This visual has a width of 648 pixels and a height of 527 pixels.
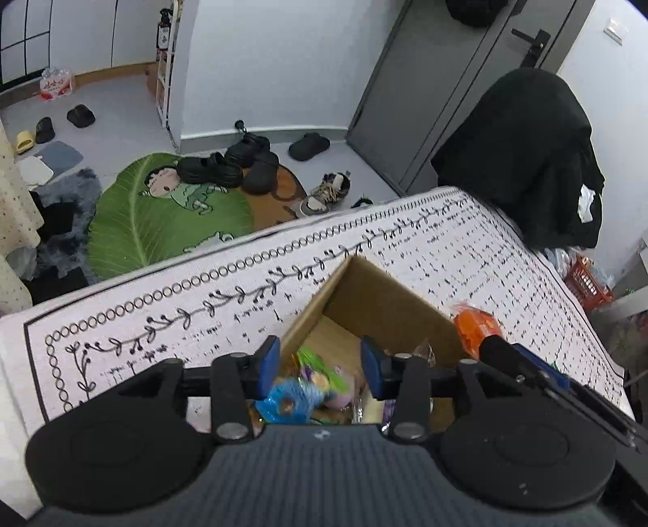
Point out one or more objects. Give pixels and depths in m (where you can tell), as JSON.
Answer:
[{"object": "patterned white cloth", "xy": [161, 307], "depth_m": 0.260}, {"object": "green leaf rug", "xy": [161, 214], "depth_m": 0.879}, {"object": "open cardboard box", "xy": [388, 300], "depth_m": 0.261}, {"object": "red basket", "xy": [587, 283]}]

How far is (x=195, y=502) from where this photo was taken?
0.04 metres

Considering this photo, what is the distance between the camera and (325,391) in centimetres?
21.7

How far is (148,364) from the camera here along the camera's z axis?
0.23 metres

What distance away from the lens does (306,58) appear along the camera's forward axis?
1.05 m

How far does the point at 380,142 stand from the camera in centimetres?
141.1

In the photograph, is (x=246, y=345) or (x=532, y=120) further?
(x=532, y=120)

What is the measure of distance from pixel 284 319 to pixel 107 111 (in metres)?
1.67

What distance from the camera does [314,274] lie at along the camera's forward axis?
34.5 cm

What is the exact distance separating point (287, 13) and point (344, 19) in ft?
0.90

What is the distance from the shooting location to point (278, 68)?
103.4 centimetres

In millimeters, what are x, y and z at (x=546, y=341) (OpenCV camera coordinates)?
(378, 121, 393)

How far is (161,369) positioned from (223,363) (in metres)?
0.02

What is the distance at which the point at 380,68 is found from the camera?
125.0 cm

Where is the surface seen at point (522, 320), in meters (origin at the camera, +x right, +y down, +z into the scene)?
(0.326, 0.081, 0.405)

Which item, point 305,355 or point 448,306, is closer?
point 305,355

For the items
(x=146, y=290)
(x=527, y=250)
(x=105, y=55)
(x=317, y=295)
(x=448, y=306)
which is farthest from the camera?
(x=105, y=55)

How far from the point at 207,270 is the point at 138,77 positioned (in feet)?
6.88
